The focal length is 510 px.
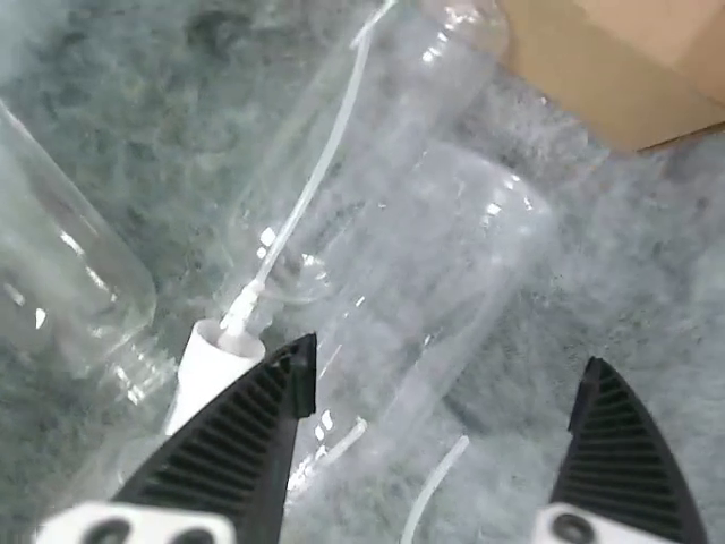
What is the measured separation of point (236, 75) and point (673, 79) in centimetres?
12.9

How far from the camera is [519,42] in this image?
0.151 metres

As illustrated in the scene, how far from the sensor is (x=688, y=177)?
172mm

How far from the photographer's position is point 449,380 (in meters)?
0.173

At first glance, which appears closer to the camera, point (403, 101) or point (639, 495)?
point (639, 495)

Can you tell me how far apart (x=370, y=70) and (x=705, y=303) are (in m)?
0.137

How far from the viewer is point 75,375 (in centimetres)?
17.2

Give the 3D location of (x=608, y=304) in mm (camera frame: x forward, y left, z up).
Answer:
(173, -79, -10)

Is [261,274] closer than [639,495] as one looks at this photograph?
No

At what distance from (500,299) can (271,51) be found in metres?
0.113

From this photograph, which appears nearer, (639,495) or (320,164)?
(639,495)

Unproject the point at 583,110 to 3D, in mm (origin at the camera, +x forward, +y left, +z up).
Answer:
(162, -66, 51)

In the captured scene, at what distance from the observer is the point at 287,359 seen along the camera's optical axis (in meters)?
0.121

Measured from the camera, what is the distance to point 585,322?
17.3cm

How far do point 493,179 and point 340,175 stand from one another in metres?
0.052

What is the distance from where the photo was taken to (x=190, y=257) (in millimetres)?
172

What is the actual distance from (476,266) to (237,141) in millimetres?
91

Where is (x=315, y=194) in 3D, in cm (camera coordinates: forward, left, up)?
(17.2, 2.0, 2.7)

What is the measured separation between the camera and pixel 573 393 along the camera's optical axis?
0.173m

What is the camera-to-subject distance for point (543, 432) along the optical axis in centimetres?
17.3

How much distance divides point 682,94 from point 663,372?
9.3cm
